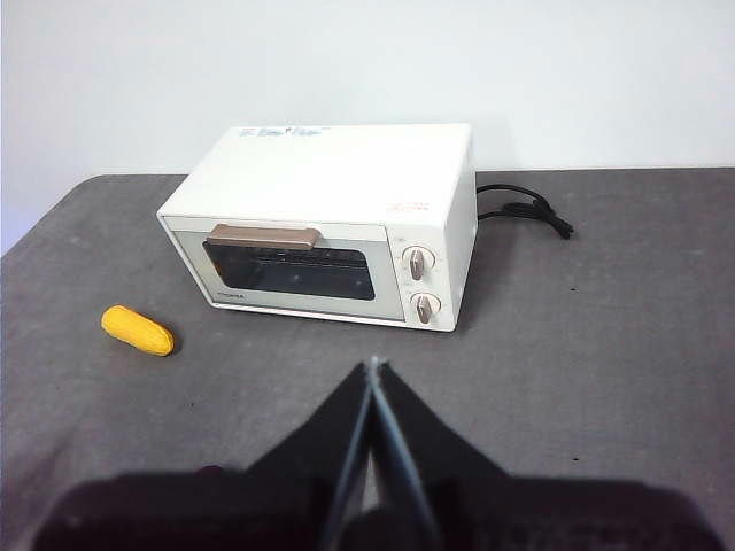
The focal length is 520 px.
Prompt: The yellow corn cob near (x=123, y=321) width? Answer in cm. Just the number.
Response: 4.2

